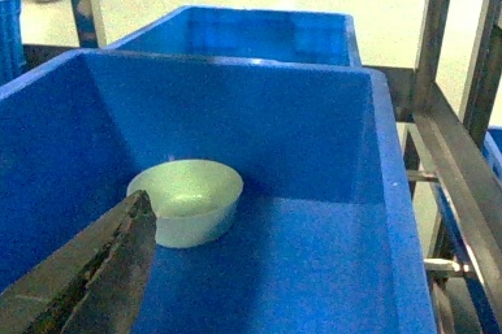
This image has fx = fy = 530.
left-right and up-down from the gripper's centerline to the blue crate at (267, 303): left by 63 mm, then down by 330 mm
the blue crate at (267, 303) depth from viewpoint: 475 mm
